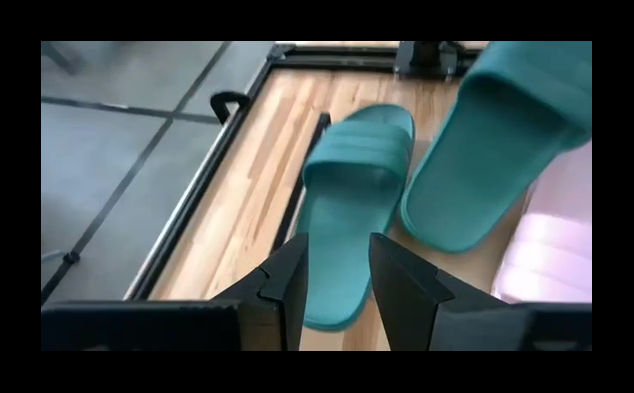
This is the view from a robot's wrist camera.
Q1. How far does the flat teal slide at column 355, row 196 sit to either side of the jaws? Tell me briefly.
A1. 2.6 centimeters right.

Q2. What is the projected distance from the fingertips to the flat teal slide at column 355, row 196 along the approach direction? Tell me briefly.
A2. 16.3 centimeters in the pointing direction.

